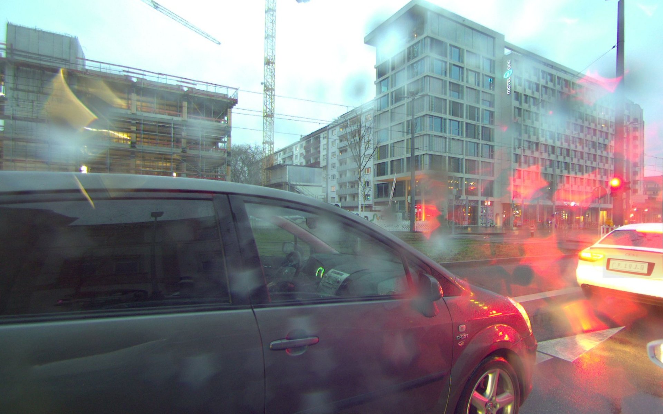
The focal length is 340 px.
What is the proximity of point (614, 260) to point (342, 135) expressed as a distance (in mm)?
8535

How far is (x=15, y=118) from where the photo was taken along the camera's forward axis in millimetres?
34021

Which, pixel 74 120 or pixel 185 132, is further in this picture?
pixel 185 132

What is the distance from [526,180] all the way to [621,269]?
6923 cm

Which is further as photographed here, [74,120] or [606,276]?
[74,120]

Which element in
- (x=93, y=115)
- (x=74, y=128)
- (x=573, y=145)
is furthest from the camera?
(x=573, y=145)

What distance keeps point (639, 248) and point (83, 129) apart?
4926 cm

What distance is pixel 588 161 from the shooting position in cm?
7807

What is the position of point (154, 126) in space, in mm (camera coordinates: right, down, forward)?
(-23445, -10393, 44441)

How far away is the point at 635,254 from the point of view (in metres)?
5.06

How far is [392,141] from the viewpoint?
6215 centimetres

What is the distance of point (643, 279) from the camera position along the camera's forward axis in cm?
493

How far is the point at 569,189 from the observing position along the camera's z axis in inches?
2933

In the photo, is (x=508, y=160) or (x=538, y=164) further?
(x=538, y=164)

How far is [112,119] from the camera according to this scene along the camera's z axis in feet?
134

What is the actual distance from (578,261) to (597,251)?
0.33m

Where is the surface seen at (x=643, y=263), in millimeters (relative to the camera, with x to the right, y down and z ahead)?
(4529, 752, 4976)

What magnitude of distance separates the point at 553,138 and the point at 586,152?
49.2 ft

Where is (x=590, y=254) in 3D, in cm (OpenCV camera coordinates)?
(422, 72, 559)

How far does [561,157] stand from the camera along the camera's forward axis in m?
72.1

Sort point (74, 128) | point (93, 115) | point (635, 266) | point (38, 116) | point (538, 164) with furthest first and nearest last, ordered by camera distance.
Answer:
point (538, 164) > point (93, 115) > point (74, 128) > point (38, 116) > point (635, 266)

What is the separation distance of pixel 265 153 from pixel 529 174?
5168 centimetres

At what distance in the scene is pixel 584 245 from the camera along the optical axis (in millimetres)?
5697
